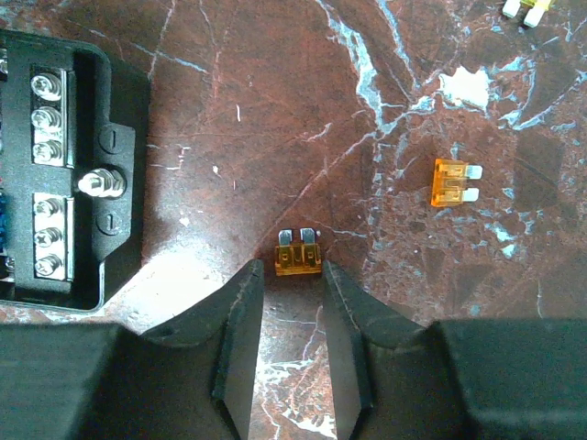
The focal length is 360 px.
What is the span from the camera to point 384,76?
13.5 centimetres

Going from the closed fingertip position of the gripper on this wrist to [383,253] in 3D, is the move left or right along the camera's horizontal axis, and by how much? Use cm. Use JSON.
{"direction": "right", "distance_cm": 4.3}

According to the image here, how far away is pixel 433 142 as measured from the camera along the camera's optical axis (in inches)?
5.56

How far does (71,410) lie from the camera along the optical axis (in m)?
0.03

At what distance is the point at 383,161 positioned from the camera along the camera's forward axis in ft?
0.47

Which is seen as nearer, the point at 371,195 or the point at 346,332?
the point at 346,332

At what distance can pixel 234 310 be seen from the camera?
0.09 metres

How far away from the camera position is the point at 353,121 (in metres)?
0.14

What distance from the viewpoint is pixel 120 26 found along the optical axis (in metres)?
0.13

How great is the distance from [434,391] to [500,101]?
140 mm

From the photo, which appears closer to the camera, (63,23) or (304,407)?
(63,23)

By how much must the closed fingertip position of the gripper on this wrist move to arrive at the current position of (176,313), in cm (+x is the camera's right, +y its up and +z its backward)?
(-4.6, -2.1, -0.6)

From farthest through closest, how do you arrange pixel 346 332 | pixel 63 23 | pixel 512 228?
pixel 512 228 > pixel 63 23 > pixel 346 332

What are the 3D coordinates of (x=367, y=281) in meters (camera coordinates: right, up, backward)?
(0.031, -0.025, -0.154)

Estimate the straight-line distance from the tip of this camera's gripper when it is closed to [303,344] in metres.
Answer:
0.04

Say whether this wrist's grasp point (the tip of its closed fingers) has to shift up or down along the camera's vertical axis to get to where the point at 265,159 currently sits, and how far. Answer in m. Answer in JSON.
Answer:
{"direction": "up", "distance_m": 0.043}

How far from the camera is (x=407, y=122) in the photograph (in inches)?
5.48

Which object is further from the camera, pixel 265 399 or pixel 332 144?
pixel 265 399

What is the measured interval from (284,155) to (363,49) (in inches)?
1.92

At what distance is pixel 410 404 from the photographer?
0.04 m

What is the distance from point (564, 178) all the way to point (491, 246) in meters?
0.04

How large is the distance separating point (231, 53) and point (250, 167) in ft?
0.14

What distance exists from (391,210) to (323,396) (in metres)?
0.09

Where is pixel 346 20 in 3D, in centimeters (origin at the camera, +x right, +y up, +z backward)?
(1.8, 7.4, -13.0)

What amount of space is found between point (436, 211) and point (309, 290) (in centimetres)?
6.2

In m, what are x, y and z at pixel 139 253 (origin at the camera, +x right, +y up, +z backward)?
(-0.064, -0.012, -0.147)

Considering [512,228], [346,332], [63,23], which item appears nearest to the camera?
[346,332]
